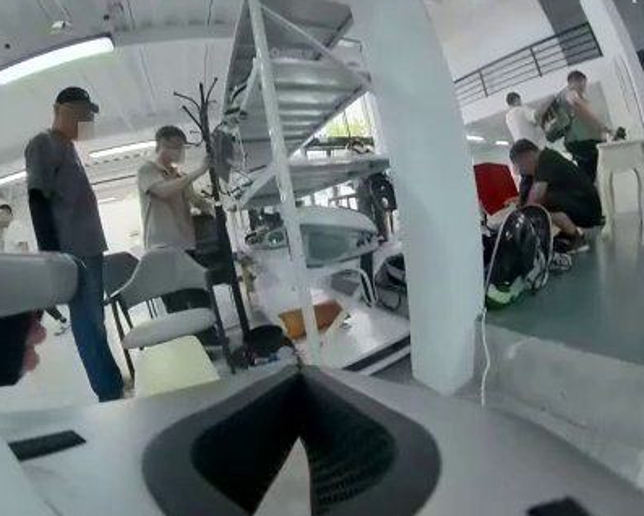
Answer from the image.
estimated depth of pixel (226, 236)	4.4 feet
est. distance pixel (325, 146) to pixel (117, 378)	17.0 feet
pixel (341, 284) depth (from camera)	5.6 feet
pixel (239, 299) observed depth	4.4 feet
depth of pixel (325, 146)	16.3 feet
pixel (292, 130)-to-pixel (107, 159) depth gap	6.9 feet
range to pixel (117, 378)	3.0 feet
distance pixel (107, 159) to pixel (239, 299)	15.8 feet
